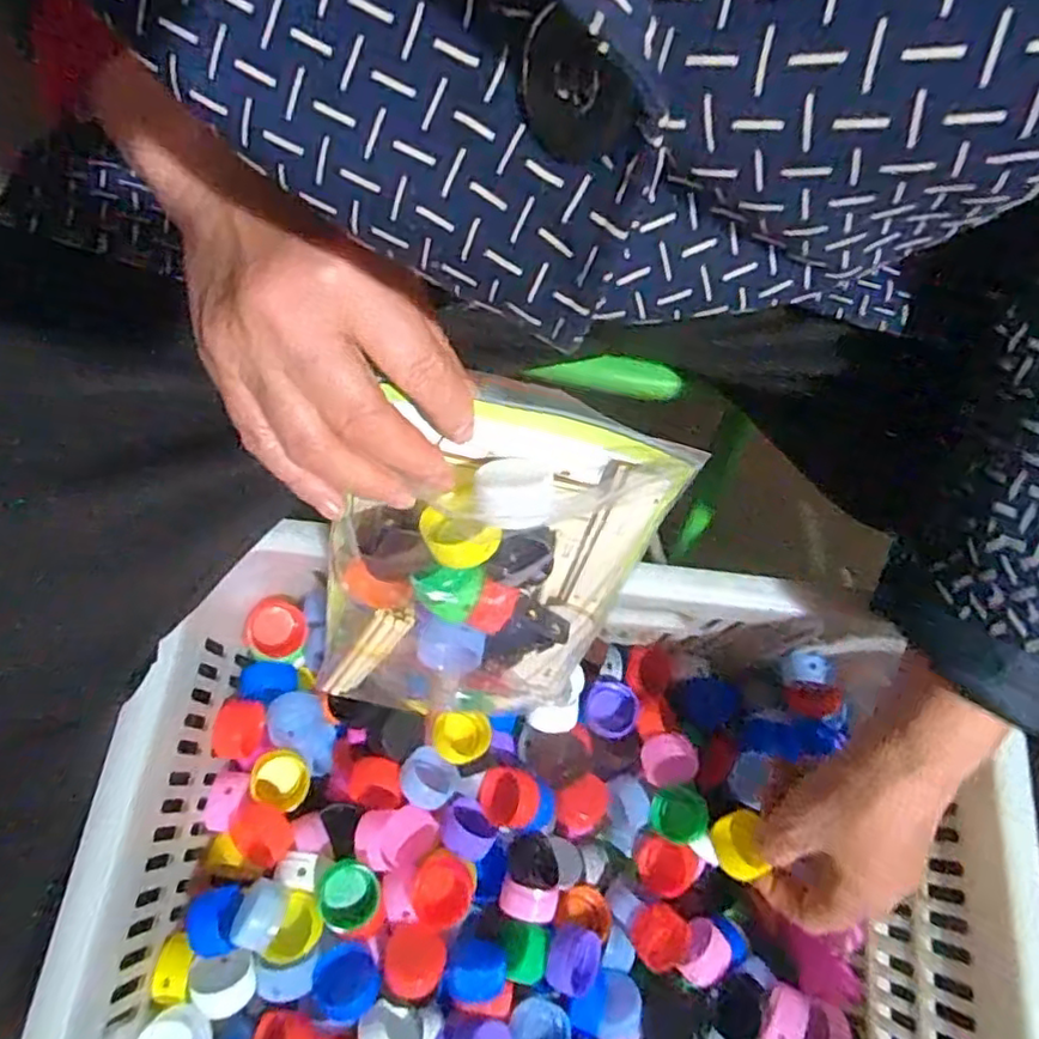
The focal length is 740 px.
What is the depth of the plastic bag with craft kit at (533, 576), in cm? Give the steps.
Opposite edges: (570, 395), (384, 706)
Physical size ~ 17.2 cm
Size in pixels = sqrt((570 - 384)**2 + (706 - 395)**2) = 362 px
Depth = focal length * physical size / size in pixels = 740 * 17.2 / 362 = 35.2 cm
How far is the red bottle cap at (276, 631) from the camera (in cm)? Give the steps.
Opposite edges: (244, 628), (308, 628)
Physical size ~ 3.8 cm
Size in pixels = 308 - 244 = 64 px
Depth = focal length * physical size / size in pixels = 740 * 3.8 / 64 = 43.9 cm
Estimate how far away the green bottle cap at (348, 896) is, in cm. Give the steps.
Opposite edges: (347, 858), (347, 933)
Physical size ~ 4.0 cm
Size in pixels = 933 - 858 = 75 px
Depth = focal length * physical size / size in pixels = 740 * 4.0 / 75 = 39.5 cm
